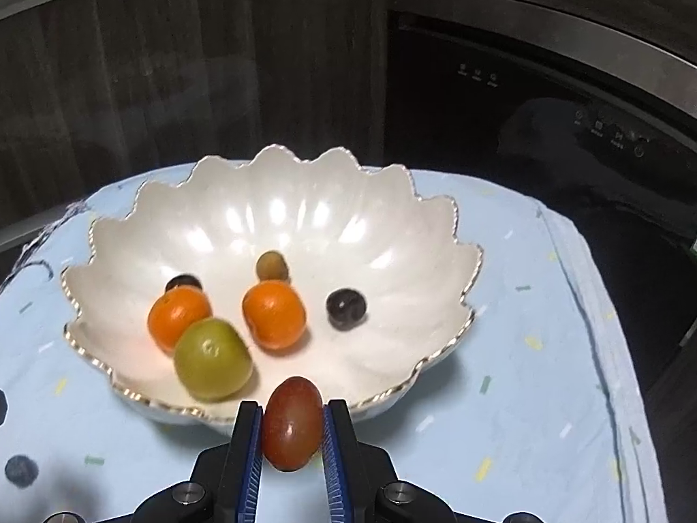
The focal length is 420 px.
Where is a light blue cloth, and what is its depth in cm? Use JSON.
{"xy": [529, 419], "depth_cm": 22.9}
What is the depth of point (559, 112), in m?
0.374
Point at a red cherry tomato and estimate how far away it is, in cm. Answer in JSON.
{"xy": [291, 415], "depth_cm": 11.2}
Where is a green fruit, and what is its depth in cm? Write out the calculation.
Position in the image: (211, 357)
Opposite edges: (189, 327), (233, 393)
Span in the image = √((233 − 189)² + (393 − 327)²) = 79 px
Physical span ≈ 4.6 cm
Distance = focal length × physical span ÷ span in the image = 420 × 4.6 ÷ 79 = 24.5 cm
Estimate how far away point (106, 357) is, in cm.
23.2
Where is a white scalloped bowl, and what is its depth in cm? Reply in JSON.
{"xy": [344, 225], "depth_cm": 36.0}
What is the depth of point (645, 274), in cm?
34.0
